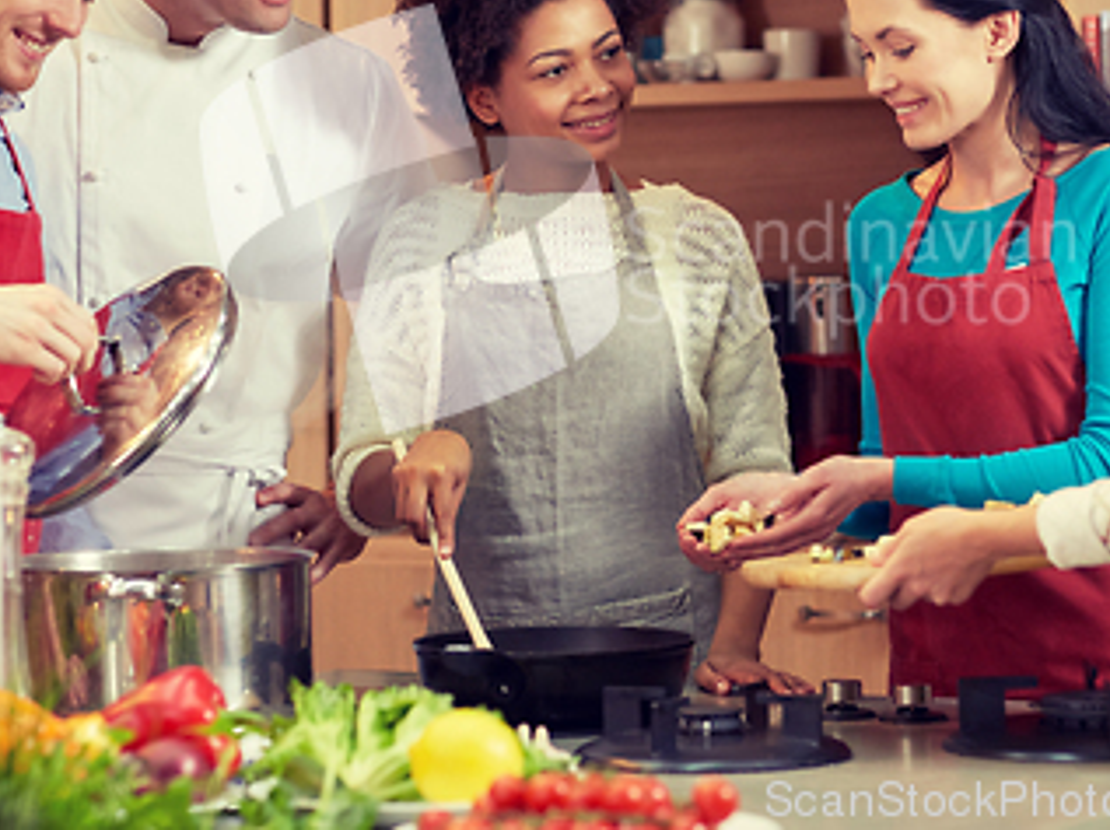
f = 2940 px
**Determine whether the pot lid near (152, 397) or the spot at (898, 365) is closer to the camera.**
It's the pot lid near (152, 397).

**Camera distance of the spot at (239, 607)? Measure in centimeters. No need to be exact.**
About 245 centimeters from the camera.

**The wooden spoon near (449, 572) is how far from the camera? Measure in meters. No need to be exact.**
Estimated at 2.75 meters.

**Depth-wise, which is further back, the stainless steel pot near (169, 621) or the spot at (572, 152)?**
The spot at (572, 152).

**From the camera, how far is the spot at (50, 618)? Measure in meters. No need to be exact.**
Somewhere near 2.45 meters.

